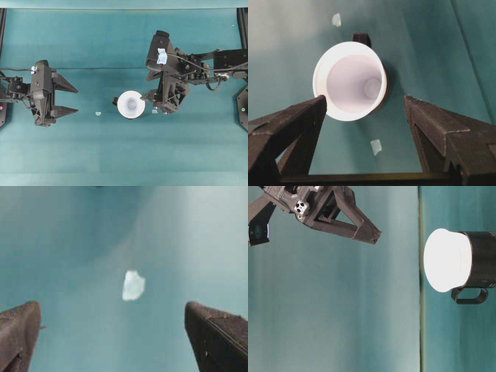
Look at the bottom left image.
The physical width of the small pale scrap at pixel <132, 284> comes out to 1.3cm.
In the real world, the longest dimension of the small pale scrap at pixel <132, 284> is about 1.8cm.
By my estimate, the small pale scrap at pixel <132, 284> is 27.5cm from the camera.
